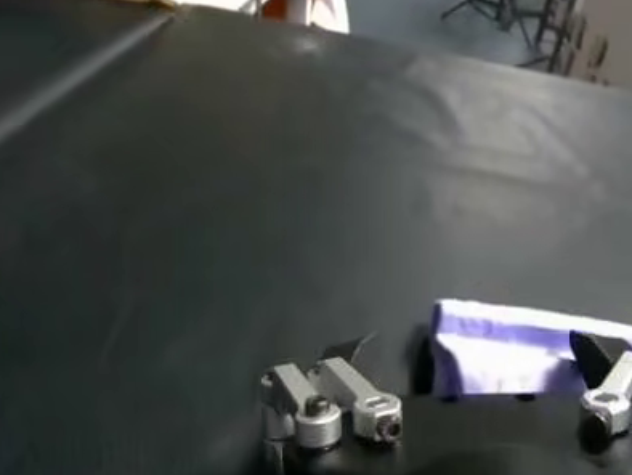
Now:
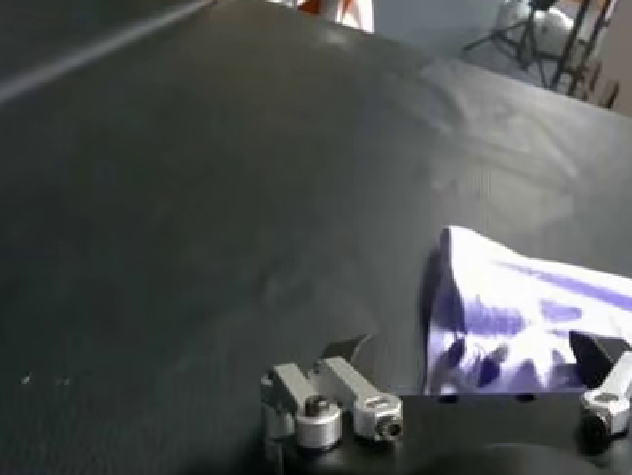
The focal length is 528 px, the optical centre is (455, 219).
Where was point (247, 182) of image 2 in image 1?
[227, 245]
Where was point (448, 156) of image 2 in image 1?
[447, 173]
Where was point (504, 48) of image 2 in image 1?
[483, 10]
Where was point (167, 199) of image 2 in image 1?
[137, 285]
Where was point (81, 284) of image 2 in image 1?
[43, 421]
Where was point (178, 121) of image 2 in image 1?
[141, 179]
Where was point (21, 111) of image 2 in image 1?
out of view
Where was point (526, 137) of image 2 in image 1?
[528, 135]
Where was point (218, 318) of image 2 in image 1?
[211, 436]
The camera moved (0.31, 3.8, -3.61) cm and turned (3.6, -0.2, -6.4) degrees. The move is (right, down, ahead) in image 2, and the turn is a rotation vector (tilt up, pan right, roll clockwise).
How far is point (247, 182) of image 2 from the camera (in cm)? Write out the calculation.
Match in image 1: (227, 245)
Lens distortion: small
Without the rotation = (227, 245) rotated by (-3.6, 0.2, 6.4) degrees = (225, 253)
Parallax in y = 253 − 182 = 71 px
Pixels from centre = 253 − 219 = 34 px
Depth = (focal length × move down − pixels from centre × move ahead) ÷ parallax = (528 × 3.8 − 34 × (-3.61)) ÷ 71 = (2006.4 − (-122.74)) ÷ 71 = 2129.14 ÷ 71 = 30.0 cm
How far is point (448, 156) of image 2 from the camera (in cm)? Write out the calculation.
Match in image 1: (447, 173)
Lens distortion: small
Without the rotation = (447, 173) rotated by (-3.6, 0.2, 6.4) degrees = (452, 206)
Parallax in y = 206 − 156 = 50 px
Pixels from centre = 206 − 219 = -13 px
Depth = (focal length × move down − pixels from centre × move ahead) ÷ parallax = (528 × 3.8 − (-13) × (-3.61)) ÷ 50 = (2006.4 − 46.93) ÷ 50 = 1959.47 ÷ 50 = 39.2 cm
